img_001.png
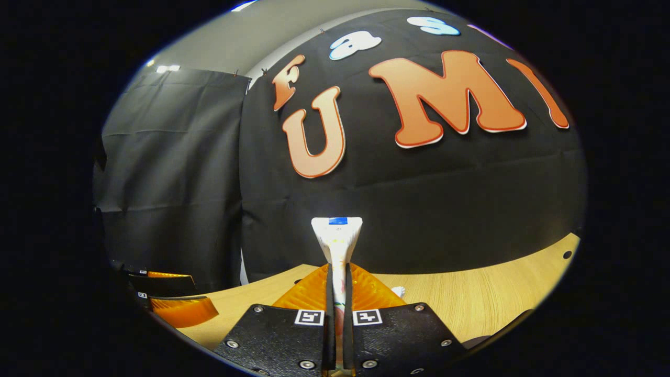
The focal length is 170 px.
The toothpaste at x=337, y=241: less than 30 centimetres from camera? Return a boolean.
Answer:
true
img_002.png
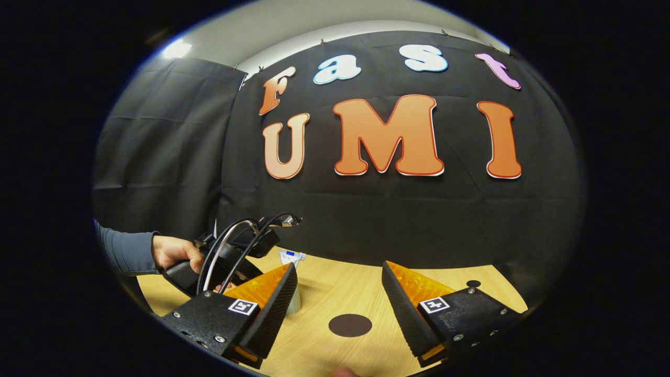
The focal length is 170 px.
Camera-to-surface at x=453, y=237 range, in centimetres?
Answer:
roughly 45.9 centimetres
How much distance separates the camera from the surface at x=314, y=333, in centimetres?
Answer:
roughly 26.1 centimetres
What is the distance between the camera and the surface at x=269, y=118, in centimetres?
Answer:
roughly 72.0 centimetres
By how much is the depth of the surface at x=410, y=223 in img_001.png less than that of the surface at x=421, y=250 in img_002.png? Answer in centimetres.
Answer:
12.0 centimetres
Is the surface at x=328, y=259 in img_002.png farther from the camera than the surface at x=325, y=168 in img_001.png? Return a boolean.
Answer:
true
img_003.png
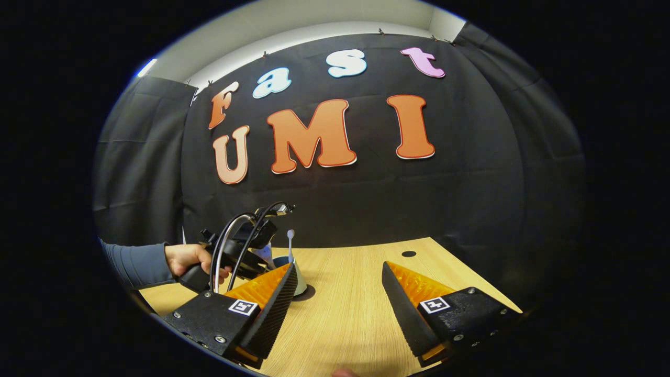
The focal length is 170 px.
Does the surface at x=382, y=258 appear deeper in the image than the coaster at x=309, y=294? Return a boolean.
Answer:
true
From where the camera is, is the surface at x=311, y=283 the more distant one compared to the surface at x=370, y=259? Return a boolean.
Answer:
false
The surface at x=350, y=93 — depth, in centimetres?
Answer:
roughly 54.7 centimetres
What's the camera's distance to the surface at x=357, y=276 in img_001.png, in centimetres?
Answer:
roughly 11.4 centimetres
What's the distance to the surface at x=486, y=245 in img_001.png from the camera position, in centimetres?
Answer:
roughly 28.7 centimetres
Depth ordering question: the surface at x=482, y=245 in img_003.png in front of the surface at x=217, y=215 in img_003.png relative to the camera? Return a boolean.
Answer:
true
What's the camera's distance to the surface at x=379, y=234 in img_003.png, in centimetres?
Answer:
roughly 68.7 centimetres
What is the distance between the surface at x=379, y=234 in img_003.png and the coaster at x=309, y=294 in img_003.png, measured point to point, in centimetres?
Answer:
roughly 39.6 centimetres
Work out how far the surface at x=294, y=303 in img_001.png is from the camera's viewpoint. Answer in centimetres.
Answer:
roughly 7.8 centimetres
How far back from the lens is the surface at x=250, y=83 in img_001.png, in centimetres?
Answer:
roughly 77.7 centimetres
